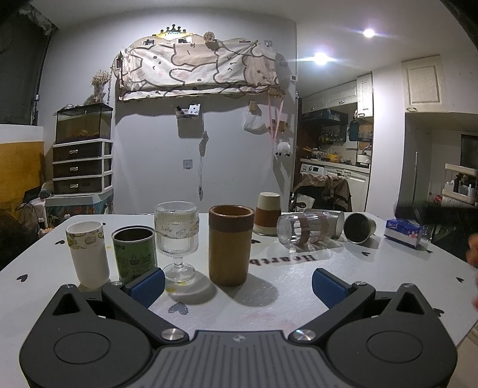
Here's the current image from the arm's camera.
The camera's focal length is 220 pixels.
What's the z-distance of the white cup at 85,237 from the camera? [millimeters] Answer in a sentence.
The distance from the camera to the white cup at 85,237 is 269 mm.
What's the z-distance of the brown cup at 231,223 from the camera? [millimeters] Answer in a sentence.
The distance from the camera to the brown cup at 231,223 is 325 mm.
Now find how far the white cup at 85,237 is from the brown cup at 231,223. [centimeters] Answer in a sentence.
The real-world distance between the brown cup at 231,223 and the white cup at 85,237 is approximately 22.1 cm.
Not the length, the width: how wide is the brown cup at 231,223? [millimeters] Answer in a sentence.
A grasp on the brown cup at 231,223 requires a jaw opening of about 66 mm.
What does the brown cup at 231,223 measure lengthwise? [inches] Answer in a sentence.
At full length, the brown cup at 231,223 measures close to 5.3 in.
